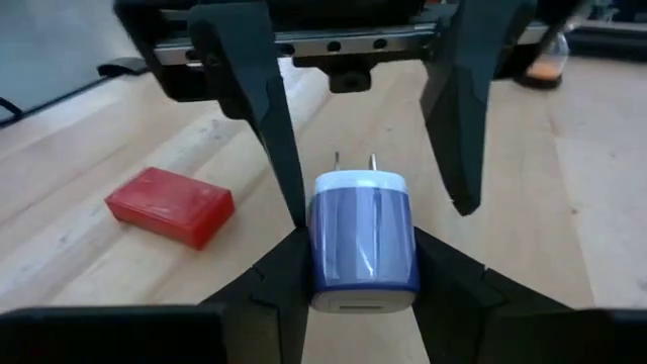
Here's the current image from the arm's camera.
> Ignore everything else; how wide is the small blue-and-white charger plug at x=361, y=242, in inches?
1.1 in
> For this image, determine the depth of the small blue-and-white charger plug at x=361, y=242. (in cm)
8.4 cm
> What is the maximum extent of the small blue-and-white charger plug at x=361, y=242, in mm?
41 mm
